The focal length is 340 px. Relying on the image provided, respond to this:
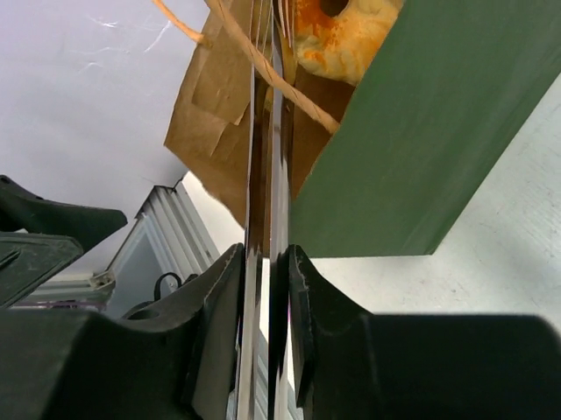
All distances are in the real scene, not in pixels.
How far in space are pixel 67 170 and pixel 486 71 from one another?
600 millimetres

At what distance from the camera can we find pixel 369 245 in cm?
22.7

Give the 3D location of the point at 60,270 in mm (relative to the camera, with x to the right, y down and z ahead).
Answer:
(-143, 36, 220)

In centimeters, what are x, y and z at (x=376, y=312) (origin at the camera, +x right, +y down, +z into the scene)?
(11.0, 11.2, 39.3)

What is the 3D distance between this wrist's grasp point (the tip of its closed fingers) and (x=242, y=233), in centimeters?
39.4

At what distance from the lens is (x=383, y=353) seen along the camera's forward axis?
0.105ft

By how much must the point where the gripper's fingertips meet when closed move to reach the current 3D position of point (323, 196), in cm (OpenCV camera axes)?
(2.5, -2.5, 0.6)

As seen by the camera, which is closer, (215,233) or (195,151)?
(195,151)

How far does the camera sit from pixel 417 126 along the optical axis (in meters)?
0.180

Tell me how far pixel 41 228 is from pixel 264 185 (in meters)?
0.254

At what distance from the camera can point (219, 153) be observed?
0.760 ft

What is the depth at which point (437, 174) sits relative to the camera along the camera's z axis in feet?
0.787

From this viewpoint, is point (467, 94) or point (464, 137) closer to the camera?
point (467, 94)

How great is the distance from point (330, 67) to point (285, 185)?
3.06 inches

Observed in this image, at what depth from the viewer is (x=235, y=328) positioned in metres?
0.126

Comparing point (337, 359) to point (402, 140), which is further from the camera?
point (402, 140)

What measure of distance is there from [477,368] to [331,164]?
0.121 meters

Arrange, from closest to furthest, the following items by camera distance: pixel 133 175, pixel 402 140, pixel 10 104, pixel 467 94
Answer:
pixel 402 140 → pixel 467 94 → pixel 10 104 → pixel 133 175

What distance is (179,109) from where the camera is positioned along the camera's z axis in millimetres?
214

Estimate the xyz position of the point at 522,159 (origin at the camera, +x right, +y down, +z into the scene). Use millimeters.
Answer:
(228, -52, 320)

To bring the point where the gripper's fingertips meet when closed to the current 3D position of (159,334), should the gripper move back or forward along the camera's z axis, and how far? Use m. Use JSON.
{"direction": "back", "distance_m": 0.098}

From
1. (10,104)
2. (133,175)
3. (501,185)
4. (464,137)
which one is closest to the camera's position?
(464,137)

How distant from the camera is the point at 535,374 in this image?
30 mm

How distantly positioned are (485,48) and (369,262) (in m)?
0.266

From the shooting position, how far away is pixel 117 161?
60.6 centimetres

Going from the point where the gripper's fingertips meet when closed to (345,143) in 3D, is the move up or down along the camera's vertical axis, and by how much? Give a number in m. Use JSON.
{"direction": "up", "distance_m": 0.047}

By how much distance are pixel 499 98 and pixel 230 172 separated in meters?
0.195
